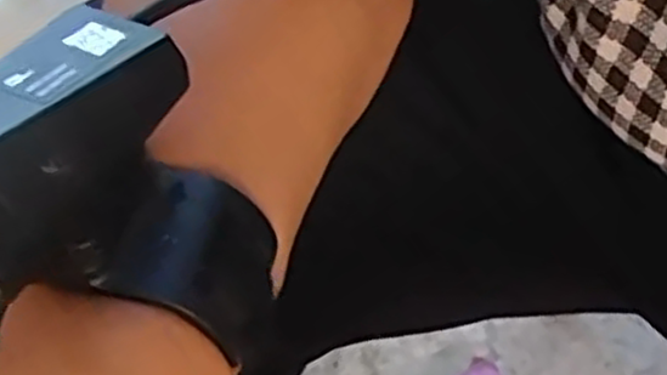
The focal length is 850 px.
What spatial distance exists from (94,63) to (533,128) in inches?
10.13

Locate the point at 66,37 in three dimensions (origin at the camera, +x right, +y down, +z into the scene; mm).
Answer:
(-60, -34, 192)

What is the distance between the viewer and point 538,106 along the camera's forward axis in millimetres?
396

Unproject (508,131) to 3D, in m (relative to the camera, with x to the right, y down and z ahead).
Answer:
(0.082, -0.026, 0.397)

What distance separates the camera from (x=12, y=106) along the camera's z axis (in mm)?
173

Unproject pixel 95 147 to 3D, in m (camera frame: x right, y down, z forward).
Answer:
(-0.051, -0.009, 0.184)

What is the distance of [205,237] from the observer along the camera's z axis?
19.9 cm

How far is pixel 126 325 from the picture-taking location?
0.622 ft

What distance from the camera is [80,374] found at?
184 mm

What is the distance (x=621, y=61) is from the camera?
24.4 centimetres

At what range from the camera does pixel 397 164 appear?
38.9 centimetres

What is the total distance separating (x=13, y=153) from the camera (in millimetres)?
167

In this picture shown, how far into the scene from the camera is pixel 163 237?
0.201m
